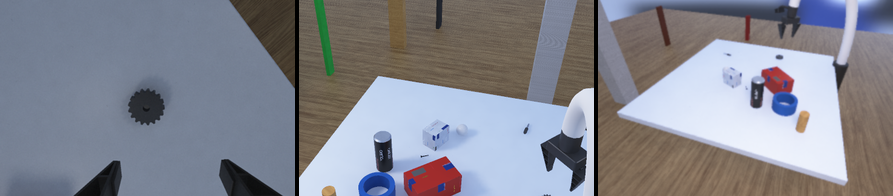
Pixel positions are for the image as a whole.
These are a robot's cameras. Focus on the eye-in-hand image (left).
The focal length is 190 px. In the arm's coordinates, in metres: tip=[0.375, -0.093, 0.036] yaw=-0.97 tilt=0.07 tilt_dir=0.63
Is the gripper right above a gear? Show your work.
Gear: at (144, 112)
Going straight down, the gripper lands at: (163, 113)
Error right in the image ≈ -0.027 m
Error up in the image ≈ 0.007 m
Image right, in the arm's axes = (cos(yaw), sin(yaw)) = (cos(-0.97), sin(-0.97)) = (0.565, -0.825)
Image up, in the arm's axes = (-sin(yaw), cos(yaw)) = (0.825, 0.565)
Move = error right × image right + error up × image up = -0.027 × (0.565, -0.825) + 0.007 × (0.825, 0.565) = (-0.009, 0.026) m
New position = tip + move = (0.375, -0.093) + (-0.009, 0.026) = (0.366, -0.067) m
Distance to move = √((-0.009)² + 0.026²) = 0.028 m
Lined up (within 0.02 m)? 0.028 ≥ 0.02, so no
